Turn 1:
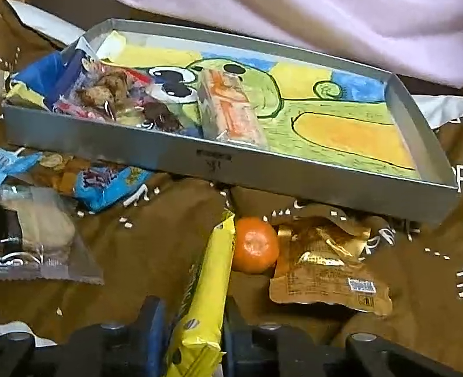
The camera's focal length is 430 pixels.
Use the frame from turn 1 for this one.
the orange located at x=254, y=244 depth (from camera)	24.4 cm
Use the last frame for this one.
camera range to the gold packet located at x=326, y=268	22.6 cm
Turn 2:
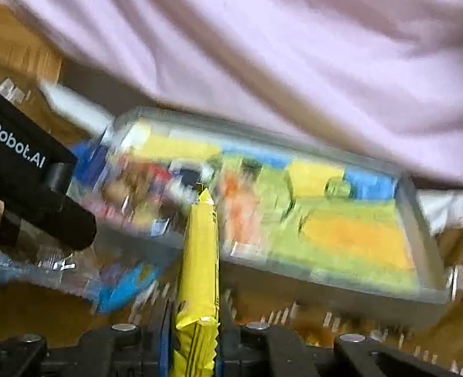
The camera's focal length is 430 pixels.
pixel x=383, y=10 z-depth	50.6 cm
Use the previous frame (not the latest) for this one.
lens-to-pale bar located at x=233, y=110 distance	33.1 cm
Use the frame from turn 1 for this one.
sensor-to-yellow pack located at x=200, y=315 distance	10.9 cm
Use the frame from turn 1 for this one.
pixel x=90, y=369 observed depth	7.2 cm
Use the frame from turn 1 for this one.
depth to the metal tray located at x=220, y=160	29.2 cm
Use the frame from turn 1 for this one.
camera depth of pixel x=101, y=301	20.0 cm
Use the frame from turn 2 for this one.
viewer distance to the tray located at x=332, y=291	31.0 cm
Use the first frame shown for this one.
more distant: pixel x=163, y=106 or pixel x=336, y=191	Pixel x=163, y=106
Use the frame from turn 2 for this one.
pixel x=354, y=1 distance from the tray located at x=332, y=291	37.8 cm
